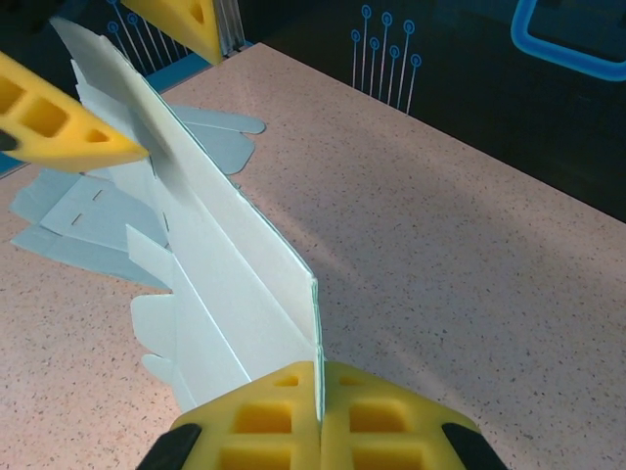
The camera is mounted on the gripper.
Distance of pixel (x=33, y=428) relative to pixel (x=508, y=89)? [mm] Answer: 613 millimetres
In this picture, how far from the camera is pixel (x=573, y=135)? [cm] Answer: 42.6 centimetres
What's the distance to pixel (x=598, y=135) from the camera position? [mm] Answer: 408 millimetres
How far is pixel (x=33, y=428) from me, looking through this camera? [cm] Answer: 35.4 centimetres
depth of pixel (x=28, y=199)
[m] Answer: 0.532 metres
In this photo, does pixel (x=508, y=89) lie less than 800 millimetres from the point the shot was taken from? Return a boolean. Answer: true
